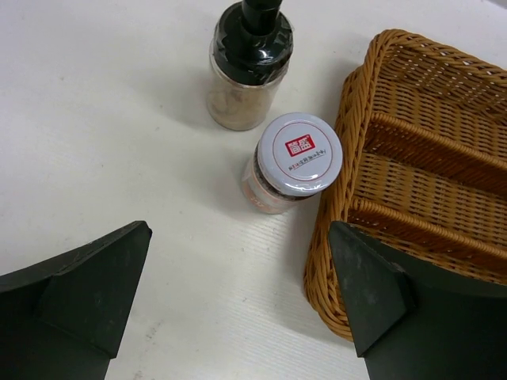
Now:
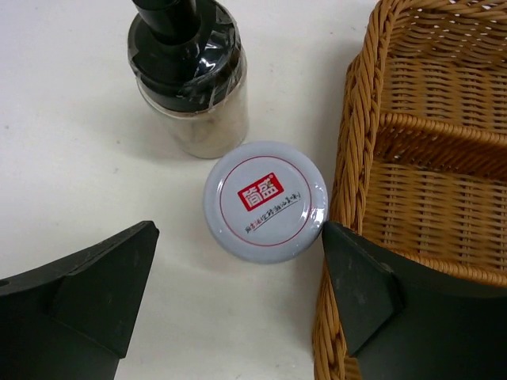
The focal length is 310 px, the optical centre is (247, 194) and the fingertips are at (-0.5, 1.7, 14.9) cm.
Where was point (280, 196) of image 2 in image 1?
[313, 150]
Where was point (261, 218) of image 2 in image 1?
[299, 162]
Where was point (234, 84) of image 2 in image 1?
[283, 71]
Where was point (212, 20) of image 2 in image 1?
[279, 25]
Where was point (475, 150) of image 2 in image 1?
[427, 149]
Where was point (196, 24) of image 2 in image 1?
[273, 25]
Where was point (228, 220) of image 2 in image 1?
[277, 160]
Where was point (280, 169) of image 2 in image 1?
[313, 132]
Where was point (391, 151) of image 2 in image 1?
[371, 144]
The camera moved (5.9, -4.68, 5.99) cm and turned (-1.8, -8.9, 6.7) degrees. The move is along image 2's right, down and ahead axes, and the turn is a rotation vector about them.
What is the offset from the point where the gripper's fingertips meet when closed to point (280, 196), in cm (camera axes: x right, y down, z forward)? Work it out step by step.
Same point in image 1: (313, 150)
Lens distortion: small
With the camera's turn undone = (313, 150) rotated by (1.8, 8.9, -6.7) degrees = (359, 127)
Disparity in x = 359 - 280 = 79 px
Pixels from centre = 359 - 247 = 112 px
Depth = (focal length · move right - pixels from centre · move ahead) / disparity = (310 · 5.9 - 112 · 5.99) / 79 = (1829 - 670.88) / 79 = 1158.12 / 79 = 14.7 cm
Right of the camera = (x - centre x) · depth / focal length = (280 - 247) · 14.7 / 310 = 1.6 cm
Down from the camera = (y - centre y) · depth / focal length = (196 - 194) · 14.7 / 310 = 0.1 cm
From the fingertips = (right, down, depth) - fingertips = (1.6, 0.1, 14.7) - (-0.5, 1.7, 14.9) = (2.1, -1.6, -0.2) cm
If I closed now, would that point be between the fingertips? maybe
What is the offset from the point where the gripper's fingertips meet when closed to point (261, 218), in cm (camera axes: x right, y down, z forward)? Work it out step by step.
Same point in image 1: (299, 162)
Lens distortion: small
With the camera's turn undone = (299, 162) rotated by (1.8, 8.9, -6.7) degrees = (346, 142)
Disparity in x = 346 - 261 = 85 px
Pixels from centre = 346 - 247 = 99 px
Depth = (focal length · move right - pixels from centre · move ahead) / disparity = (310 · 5.9 - 99 · 5.99) / 85 = (1829 - 593.01) / 85 = 1235.99 / 85 = 14.5 cm
Right of the camera = (x - centre x) · depth / focal length = (261 - 247) · 14.5 / 310 = 0.7 cm
Down from the camera = (y - centre y) · depth / focal length = (218 - 194) · 14.5 / 310 = 1.1 cm
From the fingertips = (right, down, depth) - fingertips = (0.7, 1.1, 14.5) - (-0.5, 1.7, 14.9) = (1.2, -0.6, -0.4) cm
If I closed now, would that point be between the fingertips? yes
